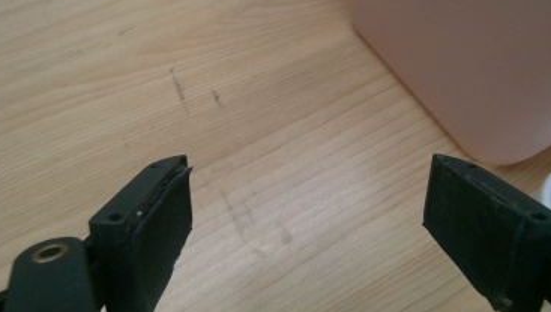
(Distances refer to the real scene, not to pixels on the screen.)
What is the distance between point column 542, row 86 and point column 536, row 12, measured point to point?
A straight line from point column 542, row 86 to point column 536, row 12 would be 3.0 centimeters long.
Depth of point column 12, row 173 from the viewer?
From where the picture was taken, point column 12, row 173 is about 19.8 centimeters away.
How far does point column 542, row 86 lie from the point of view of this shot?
From the viewpoint of this photo, point column 542, row 86 is 13.1 centimeters away.
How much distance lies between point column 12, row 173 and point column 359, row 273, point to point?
A straight line from point column 12, row 173 to point column 359, row 273 would be 21.2 centimeters long.
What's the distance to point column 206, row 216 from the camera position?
The estimated depth of point column 206, row 216 from the camera is 17.9 centimeters.
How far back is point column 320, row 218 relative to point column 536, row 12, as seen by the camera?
The depth offset of point column 320, row 218 relative to point column 536, row 12 is 5.7 centimeters.
